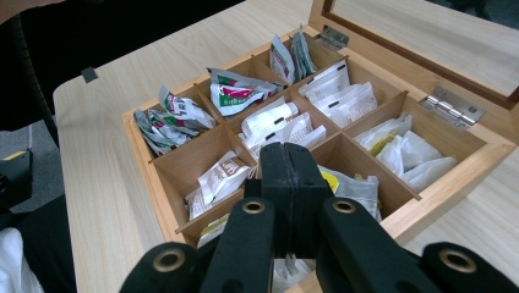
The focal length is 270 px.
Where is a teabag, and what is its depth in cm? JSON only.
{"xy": [220, 180], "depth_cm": 21.5}
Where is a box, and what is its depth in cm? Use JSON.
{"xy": [419, 88], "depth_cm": 21.9}
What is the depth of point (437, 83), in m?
0.208
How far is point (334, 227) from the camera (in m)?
0.063
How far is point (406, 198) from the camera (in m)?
0.172
